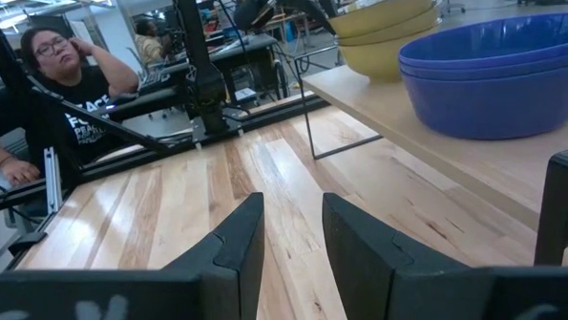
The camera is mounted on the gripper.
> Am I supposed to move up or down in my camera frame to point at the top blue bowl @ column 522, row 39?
The gripper should go up.
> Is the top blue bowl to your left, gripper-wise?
nope
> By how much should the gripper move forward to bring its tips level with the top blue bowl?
16.0 centimeters forward.
